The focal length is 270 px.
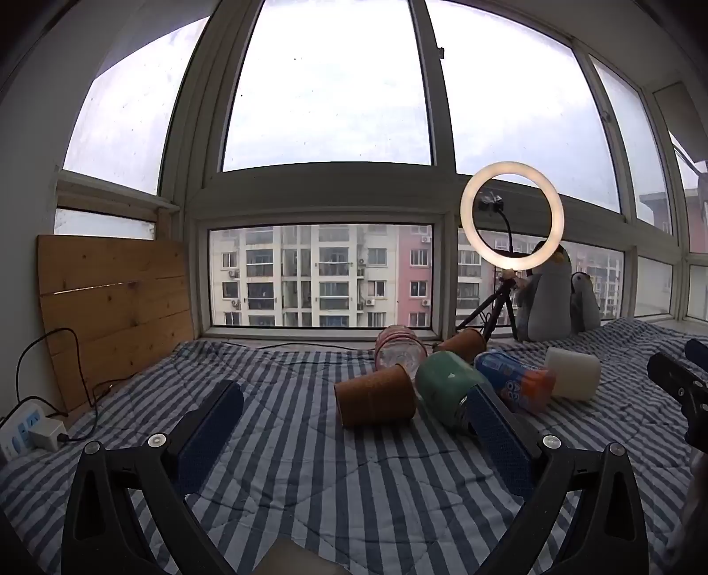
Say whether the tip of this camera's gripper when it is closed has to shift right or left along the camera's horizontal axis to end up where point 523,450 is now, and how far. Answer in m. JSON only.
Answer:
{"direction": "right", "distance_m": 0.050}

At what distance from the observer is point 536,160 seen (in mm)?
667

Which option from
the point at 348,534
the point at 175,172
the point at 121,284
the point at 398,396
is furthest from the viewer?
the point at 175,172

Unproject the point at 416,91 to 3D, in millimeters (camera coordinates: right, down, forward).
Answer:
(179, -617, 610)

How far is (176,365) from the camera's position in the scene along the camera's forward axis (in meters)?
0.44

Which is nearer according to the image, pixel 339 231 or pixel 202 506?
pixel 202 506

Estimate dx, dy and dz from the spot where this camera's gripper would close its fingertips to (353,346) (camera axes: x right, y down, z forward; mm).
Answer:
(-4, 77, 535)

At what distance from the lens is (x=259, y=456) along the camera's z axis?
23.6 centimetres

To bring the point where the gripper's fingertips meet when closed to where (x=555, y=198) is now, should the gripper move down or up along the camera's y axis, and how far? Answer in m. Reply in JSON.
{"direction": "up", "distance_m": 0.256}

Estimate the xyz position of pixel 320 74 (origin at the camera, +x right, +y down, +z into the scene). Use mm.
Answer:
(-106, -680, 599)

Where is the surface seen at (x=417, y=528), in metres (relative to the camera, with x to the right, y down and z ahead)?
(0.047, 0.172, 0.149)

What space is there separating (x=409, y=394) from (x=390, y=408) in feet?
0.09

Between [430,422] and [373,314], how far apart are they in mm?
458

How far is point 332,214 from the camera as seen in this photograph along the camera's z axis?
26.09 inches

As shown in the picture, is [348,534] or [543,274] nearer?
[348,534]

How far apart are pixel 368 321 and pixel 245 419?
491 millimetres

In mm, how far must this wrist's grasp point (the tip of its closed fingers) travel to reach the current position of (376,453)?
175

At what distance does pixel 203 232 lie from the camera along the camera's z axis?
26.64 inches

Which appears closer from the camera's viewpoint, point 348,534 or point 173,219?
point 348,534

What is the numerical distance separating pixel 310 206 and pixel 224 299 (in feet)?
1.21

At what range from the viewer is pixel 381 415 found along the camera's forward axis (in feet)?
0.96

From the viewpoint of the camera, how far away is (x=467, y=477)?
0.661 ft

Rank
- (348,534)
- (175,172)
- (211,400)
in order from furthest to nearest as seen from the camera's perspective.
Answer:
(175,172) > (348,534) > (211,400)

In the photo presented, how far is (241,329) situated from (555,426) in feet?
2.48

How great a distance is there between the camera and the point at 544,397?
286 millimetres

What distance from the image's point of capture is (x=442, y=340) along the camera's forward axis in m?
0.70

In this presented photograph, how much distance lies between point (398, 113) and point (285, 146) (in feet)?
1.07
